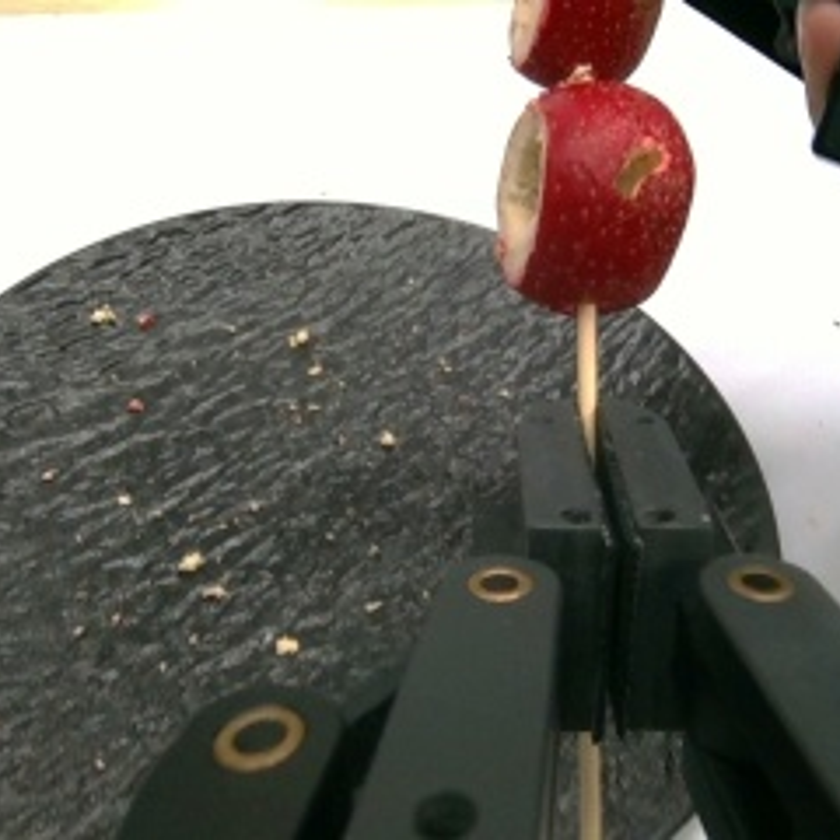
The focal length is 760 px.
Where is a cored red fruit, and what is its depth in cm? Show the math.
Pixel: (596, 162)
Edge pixels: (564, 313), (621, 85)
Apparent size = √((621 - 564)² + (313 - 85)²) = 235 px
Physical size ≈ 2.8 cm
Distance = focal length × physical size / apparent size = 760 × 2.8 / 235 = 9.1 cm
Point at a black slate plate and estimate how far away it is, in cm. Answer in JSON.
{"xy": [36, 649], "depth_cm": 14.4}
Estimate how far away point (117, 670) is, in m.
0.15
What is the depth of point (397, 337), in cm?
22.9
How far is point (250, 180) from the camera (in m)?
0.28
